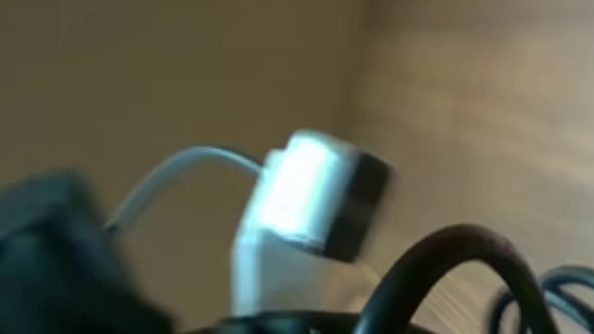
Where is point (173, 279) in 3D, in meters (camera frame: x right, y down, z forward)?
(-0.153, 0.139, 0.902)

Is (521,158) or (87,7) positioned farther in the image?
(87,7)

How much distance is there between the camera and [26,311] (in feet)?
0.828

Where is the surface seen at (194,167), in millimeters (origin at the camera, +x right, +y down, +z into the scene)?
(-124, -1, 880)

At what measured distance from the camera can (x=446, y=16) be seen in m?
0.733

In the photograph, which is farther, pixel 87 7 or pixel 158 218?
pixel 158 218

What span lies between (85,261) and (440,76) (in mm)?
537

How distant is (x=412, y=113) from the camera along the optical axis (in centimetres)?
77.3

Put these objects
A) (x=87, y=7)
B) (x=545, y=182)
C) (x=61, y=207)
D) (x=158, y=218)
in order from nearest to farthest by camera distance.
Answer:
(x=61, y=207) < (x=545, y=182) < (x=87, y=7) < (x=158, y=218)

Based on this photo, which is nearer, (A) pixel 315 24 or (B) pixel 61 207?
(B) pixel 61 207

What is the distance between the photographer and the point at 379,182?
270 millimetres

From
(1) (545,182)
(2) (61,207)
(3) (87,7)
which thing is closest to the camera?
(2) (61,207)

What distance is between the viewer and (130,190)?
865 millimetres

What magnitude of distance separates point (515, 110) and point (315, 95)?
13.70 inches

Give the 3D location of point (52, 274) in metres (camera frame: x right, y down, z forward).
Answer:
(-0.083, 0.037, 0.250)

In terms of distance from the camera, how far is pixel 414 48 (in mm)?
788

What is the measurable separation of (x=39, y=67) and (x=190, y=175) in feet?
0.701

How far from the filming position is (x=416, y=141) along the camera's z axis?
2.477ft

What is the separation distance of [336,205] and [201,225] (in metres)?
0.664

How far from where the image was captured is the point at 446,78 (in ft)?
2.351

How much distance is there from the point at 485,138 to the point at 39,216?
47.4cm

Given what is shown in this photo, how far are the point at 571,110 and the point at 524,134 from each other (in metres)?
0.057

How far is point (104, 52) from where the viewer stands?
0.824 meters
